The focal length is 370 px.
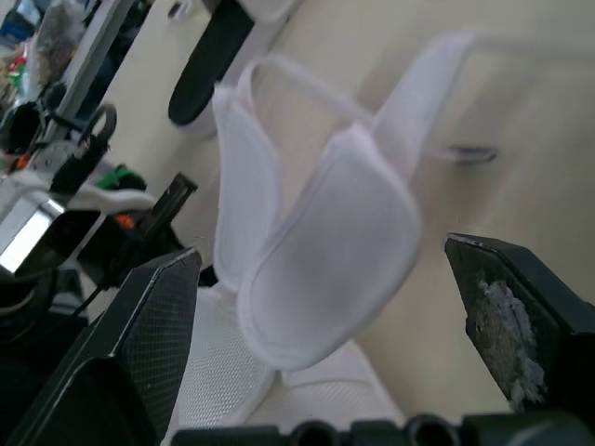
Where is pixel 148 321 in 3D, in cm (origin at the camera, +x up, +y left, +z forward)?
(-1.8, 2.8, 6.8)

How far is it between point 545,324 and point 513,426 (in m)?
0.021

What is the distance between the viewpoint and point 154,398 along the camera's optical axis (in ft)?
0.222

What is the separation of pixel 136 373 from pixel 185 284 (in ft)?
0.099

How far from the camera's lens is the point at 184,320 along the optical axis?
87mm

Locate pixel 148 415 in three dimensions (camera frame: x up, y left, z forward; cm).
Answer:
(-3.5, 2.7, 6.5)

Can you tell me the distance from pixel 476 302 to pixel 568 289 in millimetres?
23

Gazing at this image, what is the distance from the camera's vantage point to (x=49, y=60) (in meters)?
1.035

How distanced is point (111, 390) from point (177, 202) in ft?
0.722

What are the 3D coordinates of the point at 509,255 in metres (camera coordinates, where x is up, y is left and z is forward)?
(-0.007, -0.044, 0.075)

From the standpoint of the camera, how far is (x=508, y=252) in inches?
3.00

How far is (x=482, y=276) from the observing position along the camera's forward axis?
0.083 meters

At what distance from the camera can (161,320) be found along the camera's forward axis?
0.241ft

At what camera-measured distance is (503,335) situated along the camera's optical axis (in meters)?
0.074

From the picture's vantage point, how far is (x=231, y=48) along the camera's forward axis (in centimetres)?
33.8

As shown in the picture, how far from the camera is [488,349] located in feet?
0.265

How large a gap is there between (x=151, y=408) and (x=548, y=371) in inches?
2.78
